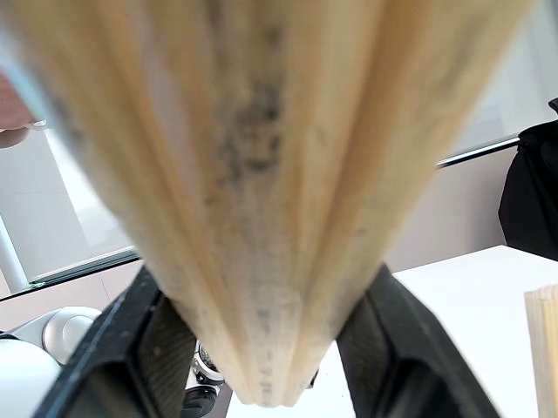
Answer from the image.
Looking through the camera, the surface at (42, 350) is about 23.8 centimeters away.
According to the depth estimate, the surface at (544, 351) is 19.6 centimeters from the camera.
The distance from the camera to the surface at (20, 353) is 21.3 centimeters.
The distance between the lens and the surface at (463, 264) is 75.3 centimeters.
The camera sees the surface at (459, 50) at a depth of 3.6 centimeters.
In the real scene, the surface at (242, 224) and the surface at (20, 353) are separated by 28.1 centimeters, point to point.
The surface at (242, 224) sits 4.9 centimeters from the camera.
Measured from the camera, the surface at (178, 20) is 3.3 centimeters away.
